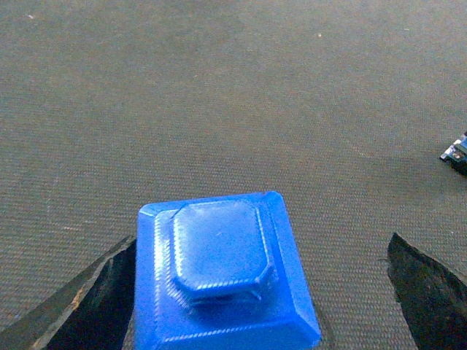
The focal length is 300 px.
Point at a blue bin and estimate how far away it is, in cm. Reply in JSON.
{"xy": [221, 282], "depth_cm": 6.1}
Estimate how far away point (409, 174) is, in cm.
19.2
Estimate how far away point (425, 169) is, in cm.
19.6
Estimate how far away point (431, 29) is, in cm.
32.4
